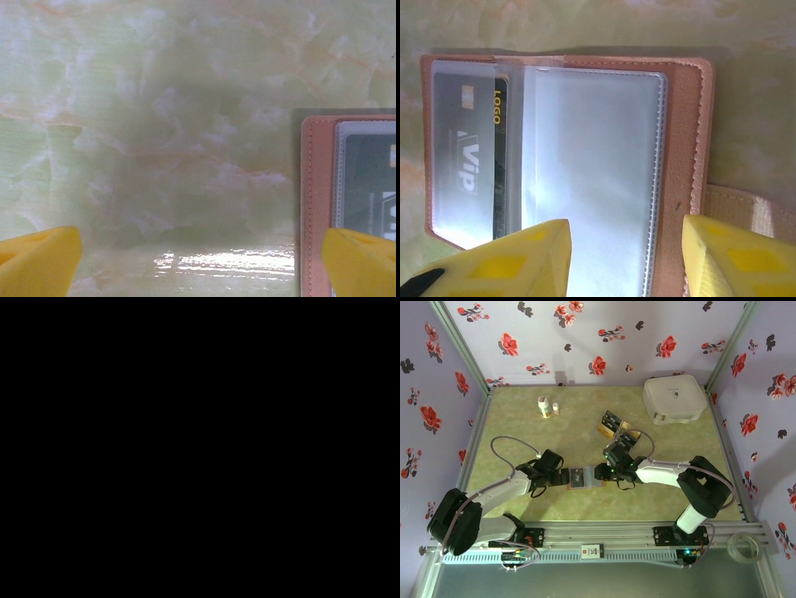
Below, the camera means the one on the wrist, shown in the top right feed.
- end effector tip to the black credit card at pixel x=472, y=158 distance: 9.5 cm
